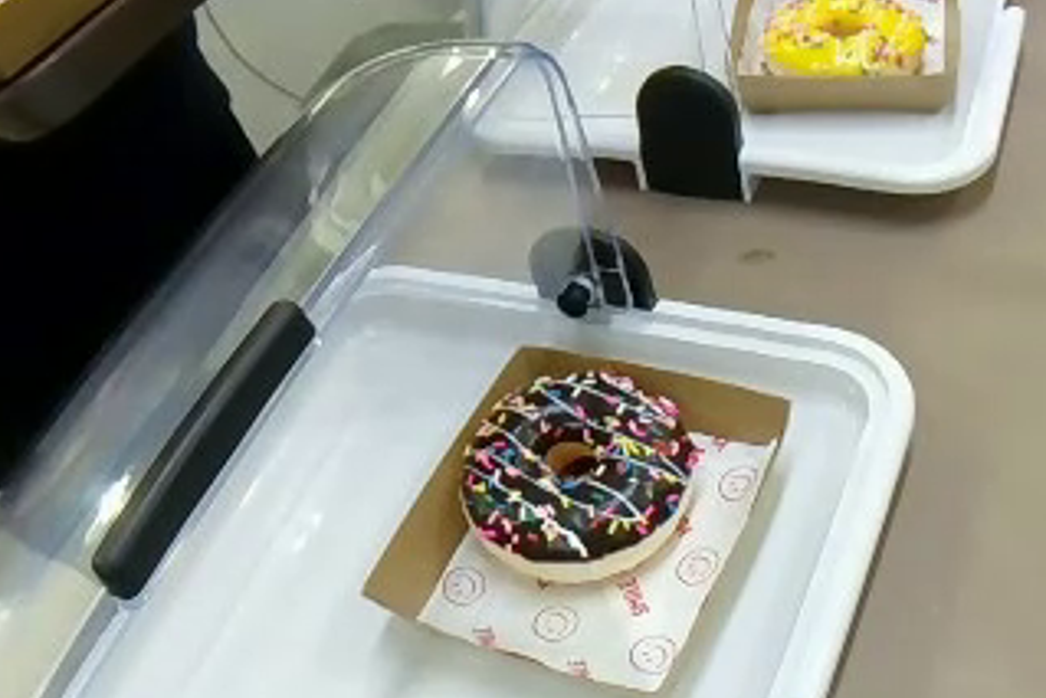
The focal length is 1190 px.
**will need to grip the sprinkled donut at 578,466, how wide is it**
Probably around 9.0 cm.

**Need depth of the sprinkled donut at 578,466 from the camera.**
Its depth is about 46.9 cm.

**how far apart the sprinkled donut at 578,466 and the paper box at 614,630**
They're about 6.8 cm apart.

